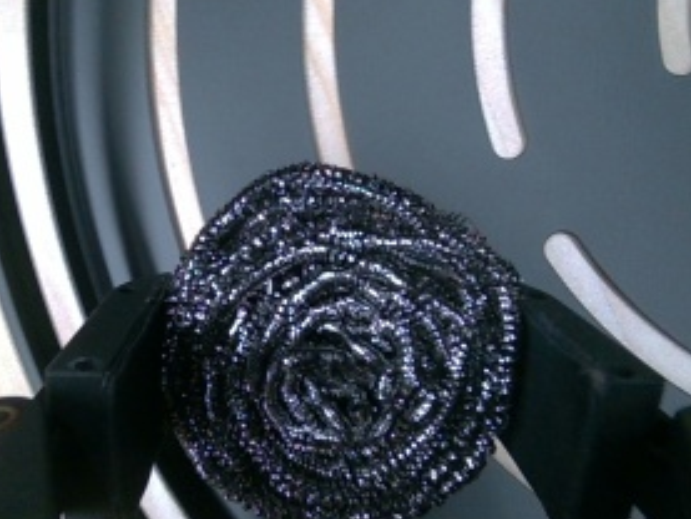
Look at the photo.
[request] With the steel-wool scourer at x=338, y=358 as zero, what's the depth of the dark fan-shaped tray at x=617, y=121?
[1] 7.1 cm [2] 4.8 cm
[reply] [1] 7.1 cm
[request] With the spot at pixel x=160, y=348 as zero, what's the depth of the spot at pixel x=689, y=320?
[1] 1.2 cm [2] 5.6 cm [3] 2.6 cm [4] 12.0 cm
[reply] [2] 5.6 cm
[request] With the spot at pixel x=248, y=248 as zero, what's the depth of the spot at pixel x=624, y=145?
[1] 6.9 cm [2] 15.0 cm
[reply] [1] 6.9 cm
